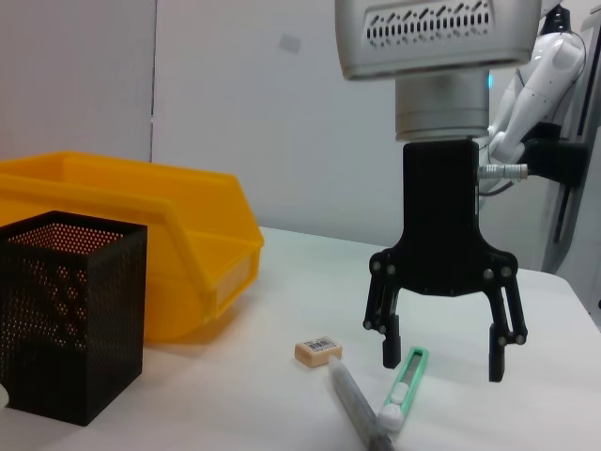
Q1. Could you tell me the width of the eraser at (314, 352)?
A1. About 21 mm.

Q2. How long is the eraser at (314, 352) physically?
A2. About 37 mm.

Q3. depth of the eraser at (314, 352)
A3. About 444 mm.

